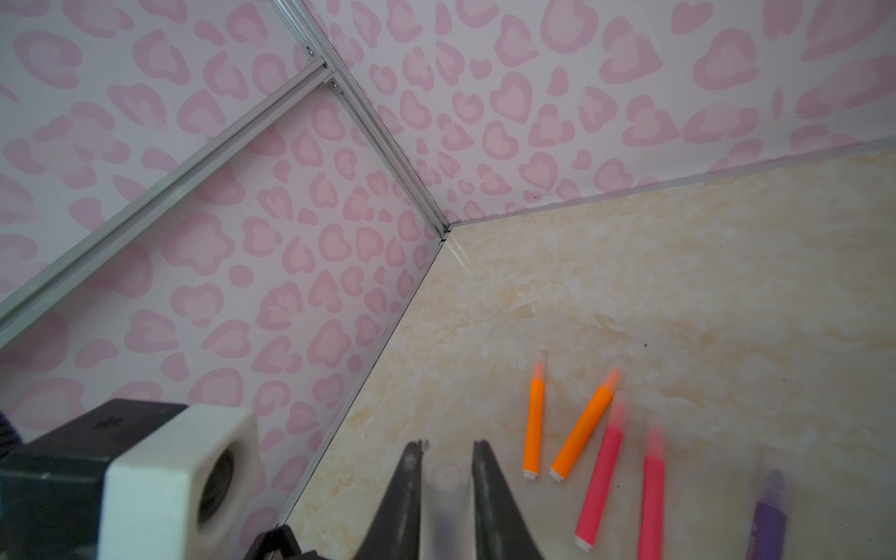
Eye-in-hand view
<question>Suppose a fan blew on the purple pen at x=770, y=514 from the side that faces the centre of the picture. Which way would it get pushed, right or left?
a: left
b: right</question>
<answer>b</answer>
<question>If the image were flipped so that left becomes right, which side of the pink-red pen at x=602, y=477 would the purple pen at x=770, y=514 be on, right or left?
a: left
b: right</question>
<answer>a</answer>
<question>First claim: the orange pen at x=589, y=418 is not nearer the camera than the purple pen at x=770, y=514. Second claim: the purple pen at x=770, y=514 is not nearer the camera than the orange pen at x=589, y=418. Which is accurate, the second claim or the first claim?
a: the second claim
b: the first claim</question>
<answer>b</answer>
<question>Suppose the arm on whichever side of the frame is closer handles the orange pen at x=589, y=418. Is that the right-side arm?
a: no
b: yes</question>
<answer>b</answer>
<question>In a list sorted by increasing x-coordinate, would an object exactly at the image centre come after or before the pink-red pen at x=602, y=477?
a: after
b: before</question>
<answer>b</answer>
